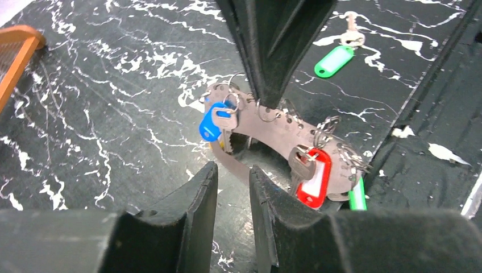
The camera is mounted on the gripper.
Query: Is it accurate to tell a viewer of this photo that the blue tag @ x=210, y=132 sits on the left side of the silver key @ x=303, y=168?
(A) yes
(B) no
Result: (A) yes
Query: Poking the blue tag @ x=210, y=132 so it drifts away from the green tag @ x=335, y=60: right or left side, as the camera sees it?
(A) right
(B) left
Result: (A) right
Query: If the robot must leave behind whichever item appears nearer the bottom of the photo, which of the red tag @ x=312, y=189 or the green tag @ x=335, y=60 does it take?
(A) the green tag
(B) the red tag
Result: (A) the green tag
